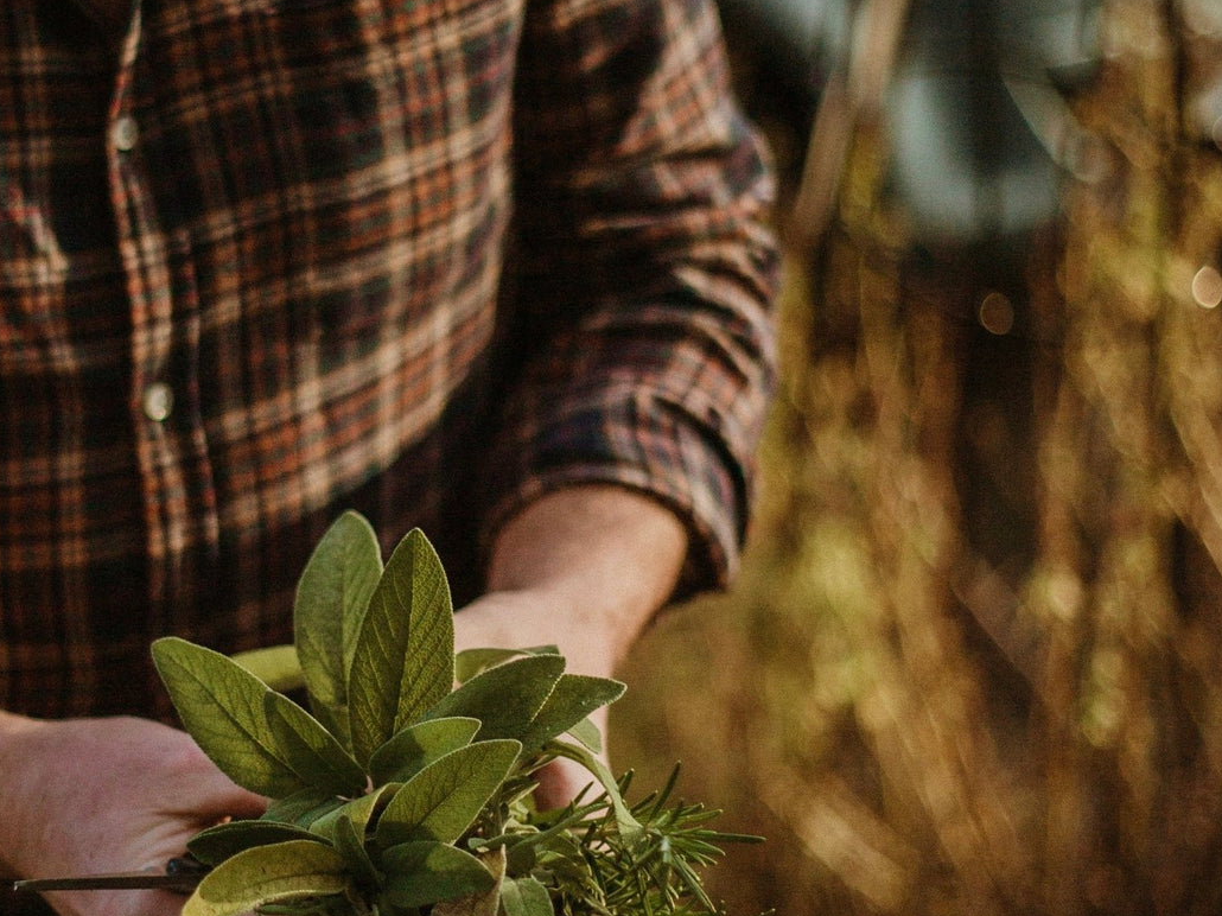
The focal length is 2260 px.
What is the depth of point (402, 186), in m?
0.88
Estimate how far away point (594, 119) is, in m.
0.95
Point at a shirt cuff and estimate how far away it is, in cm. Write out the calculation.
Position in the image: (643, 466)
Edges: (504, 449), (746, 495)
Apparent size = √((746 − 504)² + (495 − 449)²) = 246 px
Real size ≈ 10.1 cm
Distance from the camera = focal length × real size / apparent size = 2260 × 10.1 / 246 = 92.8 cm
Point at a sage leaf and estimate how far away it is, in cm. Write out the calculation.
Position in the image: (401, 646)
Edges: (366, 762), (428, 540)
Apparent size = √((428 − 366)² + (762 − 540)²) = 230 px
Real size ≈ 6.5 cm
Distance from the camera = focal length × real size / apparent size = 2260 × 6.5 / 230 = 63.9 cm
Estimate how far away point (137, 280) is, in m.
0.83
